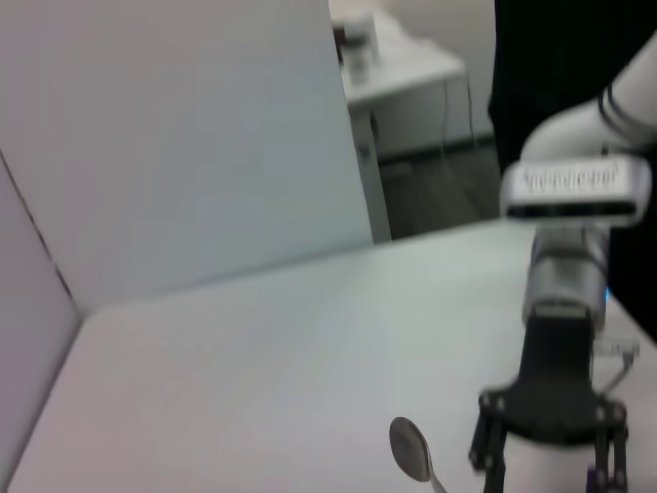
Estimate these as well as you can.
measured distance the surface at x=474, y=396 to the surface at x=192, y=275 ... 0.428 meters.
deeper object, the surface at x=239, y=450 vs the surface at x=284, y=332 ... The surface at x=284, y=332.
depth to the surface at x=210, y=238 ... 0.797 meters.
